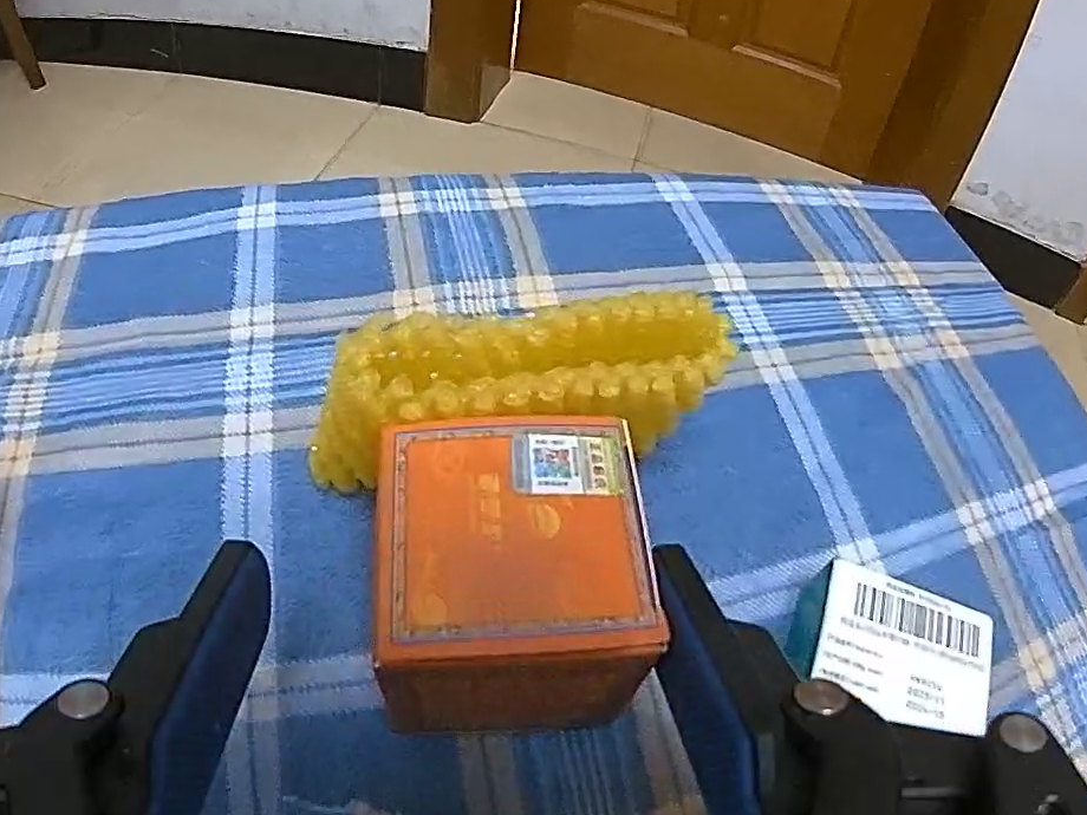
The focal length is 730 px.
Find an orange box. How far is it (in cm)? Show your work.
Pixel: (514, 586)
Edge pixels: (376, 576), (652, 570)
Size in the image = √((652 − 376)² + (576 − 570)²) = 276 px
Actual size ≈ 4.2 cm
Distance = focal length × actual size / size in the image = 730 × 4.2 / 276 = 11.1 cm
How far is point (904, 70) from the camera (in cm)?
111.8
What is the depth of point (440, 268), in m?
0.22
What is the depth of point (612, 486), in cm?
11.6
